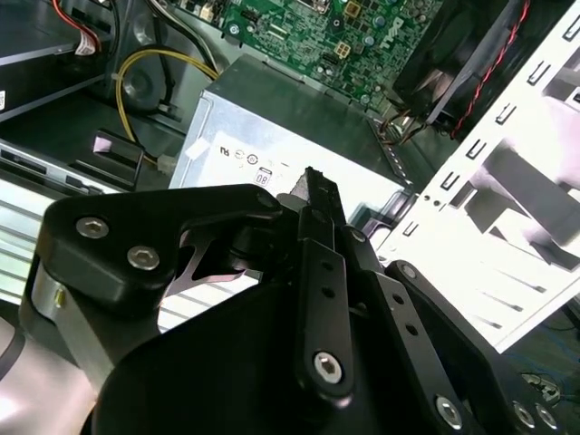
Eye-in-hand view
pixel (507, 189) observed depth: 34.3 centimeters
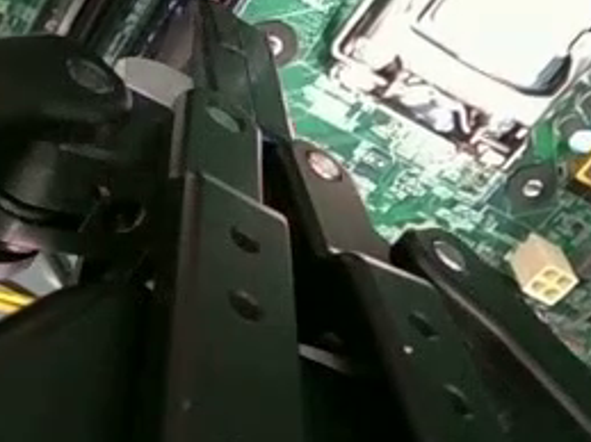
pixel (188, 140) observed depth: 10.9 centimeters
